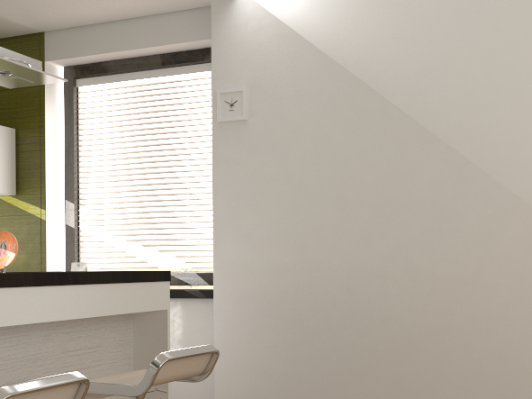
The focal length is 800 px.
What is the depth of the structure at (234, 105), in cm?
446.2
